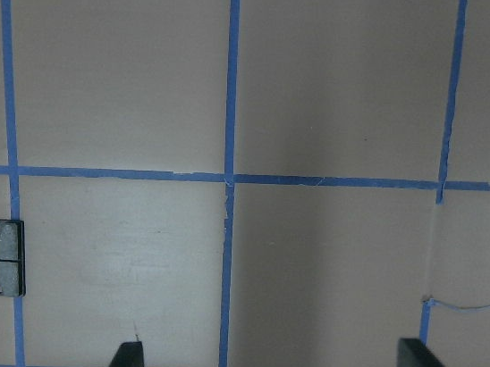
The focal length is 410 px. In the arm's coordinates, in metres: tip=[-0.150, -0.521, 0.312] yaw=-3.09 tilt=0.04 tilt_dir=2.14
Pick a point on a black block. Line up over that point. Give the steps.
Black block: pixel (6, 258)
Going straight down, the gripper lands at: (241, 210)
Gap right in the image ~ -0.267 m
Gap up in the image ~ -0.051 m
Image right, in the arm's axes = (cos(yaw), sin(yaw)) = (cos(-3.09), sin(-3.09)) = (-0.999, -0.052)
Image up, in the arm's axes = (-sin(yaw), cos(yaw)) = (0.052, -0.999)
Move = gap right * image right + gap up * image up = -0.267 * (-0.999, -0.052) + (-0.051) * (0.052, -0.999) = (0.264, 0.065) m
Target = tip + move = (-0.150, -0.521) + (0.264, 0.065) = (0.114, -0.456) m
Distance to move = sqrt(0.264**2 + 0.065**2) = 0.272 m
Lined up to begin with (within 0.02 m)? 0.272 >= 0.02, so no
